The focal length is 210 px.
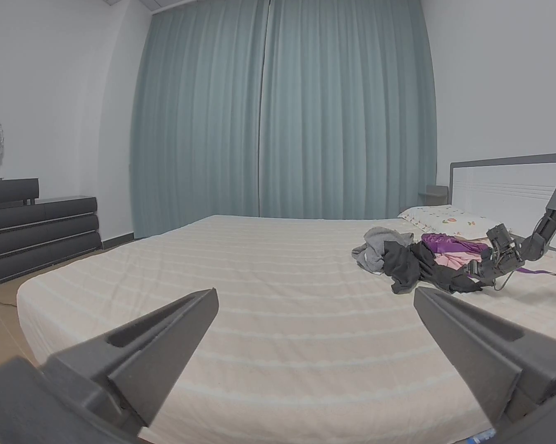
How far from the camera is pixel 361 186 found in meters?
1.803

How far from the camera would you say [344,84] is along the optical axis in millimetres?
1632

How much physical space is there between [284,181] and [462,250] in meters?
1.554

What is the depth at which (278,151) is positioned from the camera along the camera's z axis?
1896 mm

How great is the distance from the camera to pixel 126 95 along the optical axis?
6.504 feet

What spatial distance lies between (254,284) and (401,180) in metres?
1.704

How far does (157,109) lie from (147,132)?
0.286 metres

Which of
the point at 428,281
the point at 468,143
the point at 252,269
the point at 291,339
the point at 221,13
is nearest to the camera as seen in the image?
the point at 291,339

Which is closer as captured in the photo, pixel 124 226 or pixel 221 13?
pixel 221 13

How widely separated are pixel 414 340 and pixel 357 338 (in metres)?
0.120

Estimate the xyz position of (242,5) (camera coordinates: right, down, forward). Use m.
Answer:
(-0.513, -2.310, 1.634)

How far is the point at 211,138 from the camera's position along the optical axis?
6.573ft

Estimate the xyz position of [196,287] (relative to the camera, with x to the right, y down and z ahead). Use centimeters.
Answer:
(-24.5, 19.8, 63.5)

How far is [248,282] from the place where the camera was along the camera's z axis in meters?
0.673

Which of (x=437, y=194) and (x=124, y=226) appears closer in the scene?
(x=437, y=194)

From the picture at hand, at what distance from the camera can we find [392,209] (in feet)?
5.913

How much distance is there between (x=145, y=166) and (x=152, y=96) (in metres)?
0.805

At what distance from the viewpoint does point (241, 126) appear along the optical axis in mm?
1914

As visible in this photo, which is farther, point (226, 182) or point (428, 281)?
point (226, 182)

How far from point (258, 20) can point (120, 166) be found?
2.194 metres

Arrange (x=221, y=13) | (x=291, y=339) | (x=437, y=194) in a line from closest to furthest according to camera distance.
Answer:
(x=291, y=339)
(x=437, y=194)
(x=221, y=13)

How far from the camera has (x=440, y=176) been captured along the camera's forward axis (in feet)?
5.080

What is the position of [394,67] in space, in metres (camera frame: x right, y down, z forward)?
(1.057, -1.441, 1.488)
